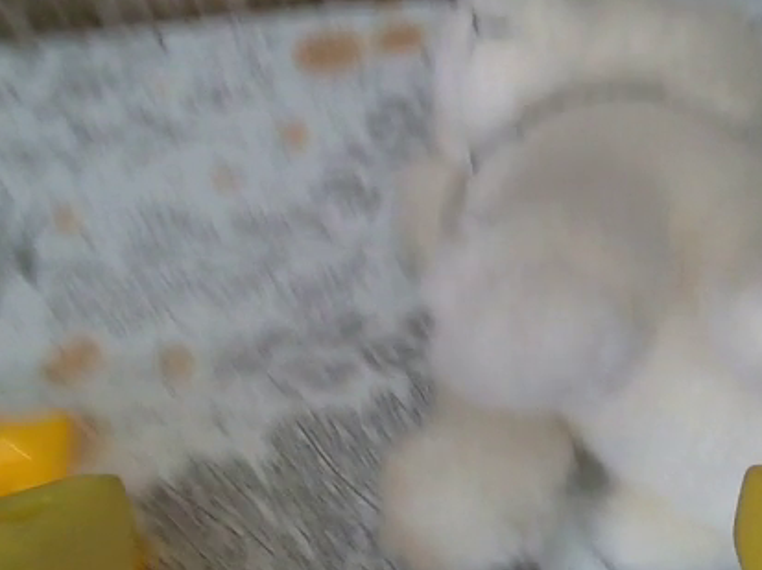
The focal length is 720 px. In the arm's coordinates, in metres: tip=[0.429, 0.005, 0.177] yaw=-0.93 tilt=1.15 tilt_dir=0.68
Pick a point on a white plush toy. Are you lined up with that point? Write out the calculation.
White plush toy: pixel (679, 286)
Where the gripper would land if it went straight down: below the image
Error right in the image ~ 0.054 m
Error up in the image ~ 0.064 m
Image right, in the arm's axes = (cos(yaw), sin(yaw)) = (cos(-0.93), sin(-0.93)) = (0.598, -0.802)
Image up, in the arm's axes = (-sin(yaw), cos(yaw)) = (0.802, 0.598)
Move = error right * image right + error up * image up = 0.054 * (0.598, -0.802) + 0.064 * (0.802, 0.598) = (0.084, -0.005) m
Goal = tip + move = (0.429, 0.005) + (0.084, -0.005) = (0.513, 0.000) m
Distance to move = sqrt(0.084**2 + (-0.005)**2) = 0.084 m
Lined up (within 0.02 m)? 0.084 >= 0.02, so no
